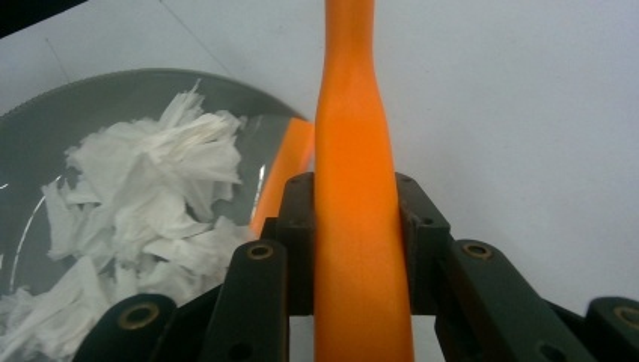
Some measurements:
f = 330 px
Which is at a greater distance from the camera, point (x=395, y=58) or point (x=389, y=233)?
Answer:
point (x=395, y=58)
Between point (x=424, y=311) and point (x=556, y=240), what's closest to the camera?
Answer:
point (x=424, y=311)
quick check: point (x=424, y=222) or point (x=561, y=258) closer to cam?
Answer:
point (x=424, y=222)
